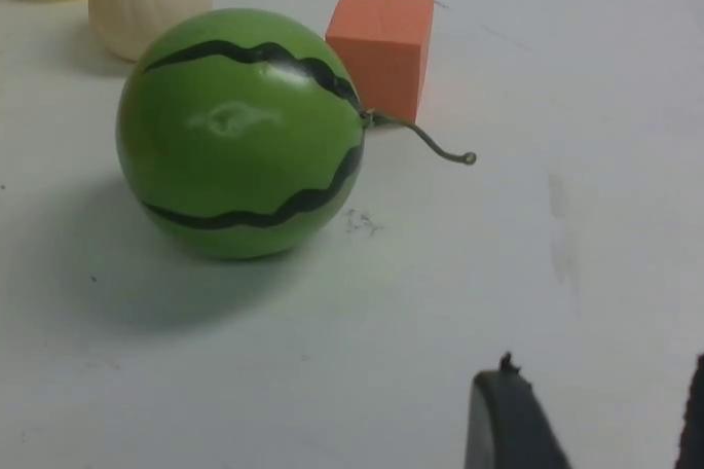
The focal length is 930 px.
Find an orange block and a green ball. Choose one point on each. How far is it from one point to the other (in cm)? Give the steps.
Orange block: at (377, 36), depth: about 31.7 cm
Green ball: at (241, 127), depth: about 24.7 cm
Offset across the image: about 6.0 cm
Depth offset = 31.7 - 24.7 = 7.0 cm
Distance = sqrt(offset across the image^2 + depth offset^2) = sqrt(6.0^2 + 7.0^2) = 9.2 cm
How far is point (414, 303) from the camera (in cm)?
27.9
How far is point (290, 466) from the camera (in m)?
0.24
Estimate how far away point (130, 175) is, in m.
0.27
